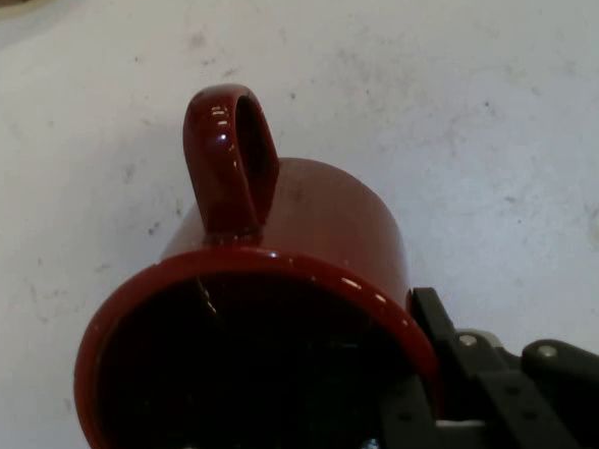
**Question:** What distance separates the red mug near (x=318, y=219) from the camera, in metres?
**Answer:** 0.147 metres

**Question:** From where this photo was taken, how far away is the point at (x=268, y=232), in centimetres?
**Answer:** 13.5 centimetres

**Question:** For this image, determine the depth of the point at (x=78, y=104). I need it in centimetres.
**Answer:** 32.0 centimetres

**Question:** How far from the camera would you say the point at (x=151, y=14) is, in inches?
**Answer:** 12.8 inches

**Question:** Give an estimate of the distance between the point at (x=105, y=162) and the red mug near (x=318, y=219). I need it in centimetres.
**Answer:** 19.4 centimetres

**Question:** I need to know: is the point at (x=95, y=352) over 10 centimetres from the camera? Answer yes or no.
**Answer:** yes

